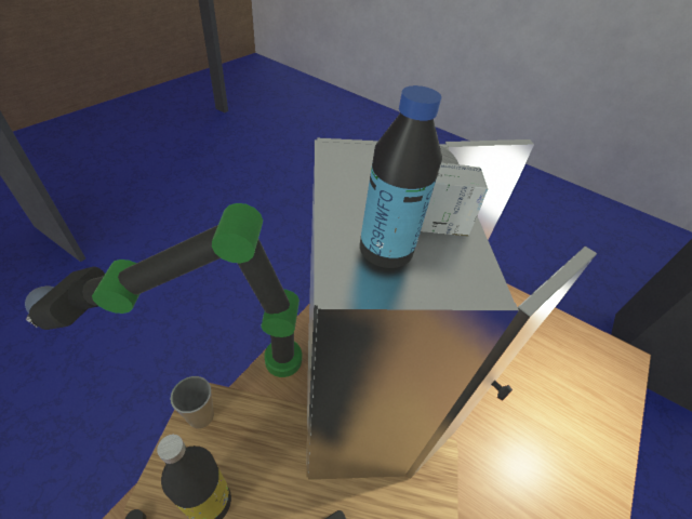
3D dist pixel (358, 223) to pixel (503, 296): 167 mm
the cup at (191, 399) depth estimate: 800 mm
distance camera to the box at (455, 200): 399 mm
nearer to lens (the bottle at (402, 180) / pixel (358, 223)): The bottle at (402, 180)
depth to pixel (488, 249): 423 mm
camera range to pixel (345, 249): 404 mm
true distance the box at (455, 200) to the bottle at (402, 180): 107 mm
